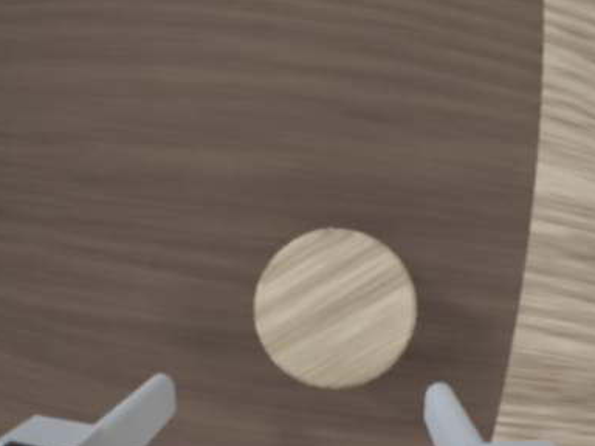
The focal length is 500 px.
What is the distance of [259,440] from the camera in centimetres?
17.4

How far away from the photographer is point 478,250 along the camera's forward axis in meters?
0.172

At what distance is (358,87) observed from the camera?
0.174 meters

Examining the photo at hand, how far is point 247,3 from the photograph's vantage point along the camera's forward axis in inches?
6.92

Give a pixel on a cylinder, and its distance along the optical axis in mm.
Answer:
(335, 308), 134 mm

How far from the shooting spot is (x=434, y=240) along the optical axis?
0.173m

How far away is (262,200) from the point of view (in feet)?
0.574

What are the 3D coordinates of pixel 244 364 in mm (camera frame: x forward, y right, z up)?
(175, -20, -51)

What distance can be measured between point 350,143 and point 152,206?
0.246ft

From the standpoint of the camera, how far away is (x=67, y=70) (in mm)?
178

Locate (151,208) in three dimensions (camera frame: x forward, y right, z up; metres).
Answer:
(0.176, -0.053, 0.006)

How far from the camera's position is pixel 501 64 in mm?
172
